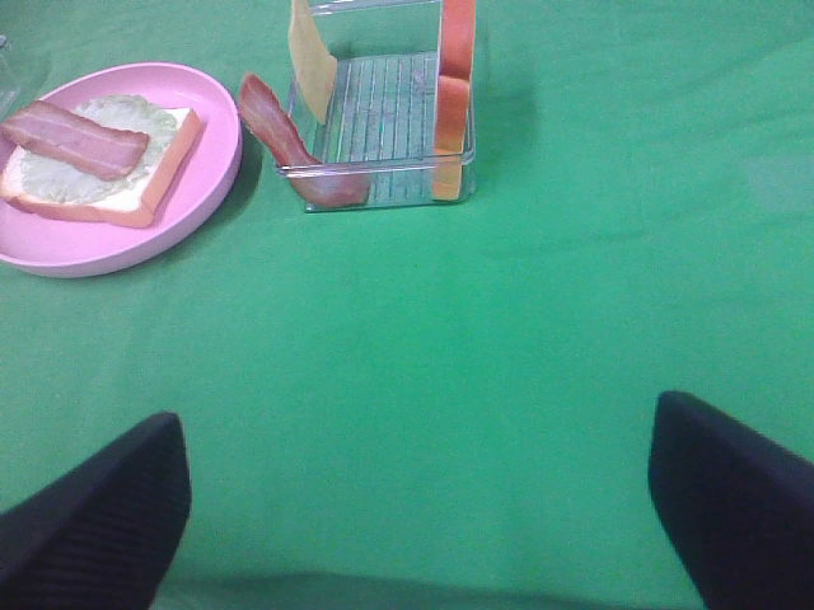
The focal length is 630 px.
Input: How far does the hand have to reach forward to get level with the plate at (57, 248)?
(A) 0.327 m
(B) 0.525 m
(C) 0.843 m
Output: (A)
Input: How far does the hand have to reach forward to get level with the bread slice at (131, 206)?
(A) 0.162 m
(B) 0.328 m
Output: (B)
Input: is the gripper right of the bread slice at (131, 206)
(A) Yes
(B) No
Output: (A)
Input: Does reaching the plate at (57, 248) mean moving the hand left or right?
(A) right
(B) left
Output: (B)
